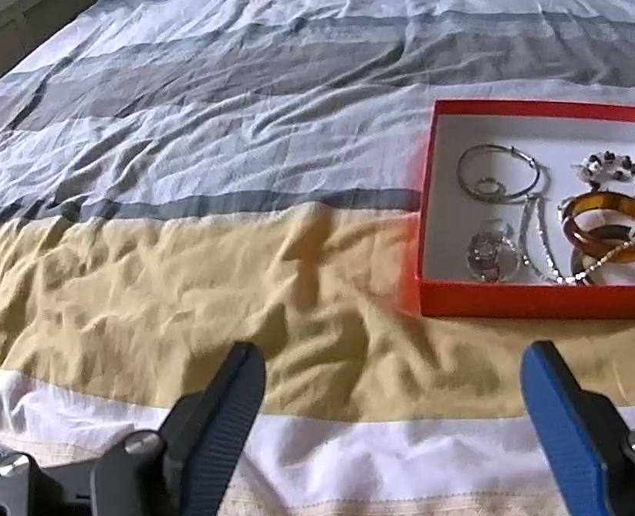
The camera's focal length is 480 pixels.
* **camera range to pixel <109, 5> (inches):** 44.0
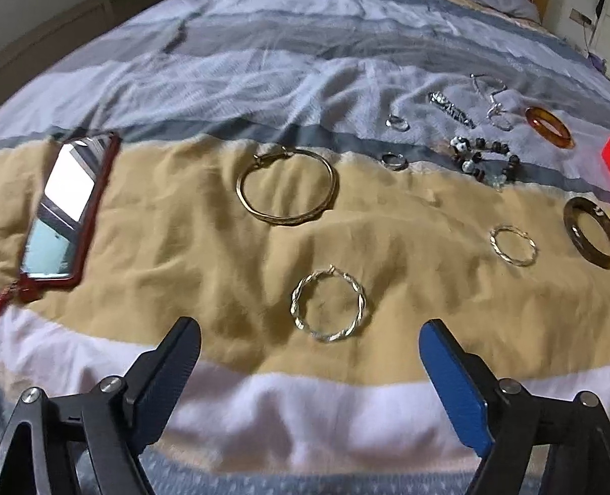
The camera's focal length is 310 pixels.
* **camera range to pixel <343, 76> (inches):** 12.1
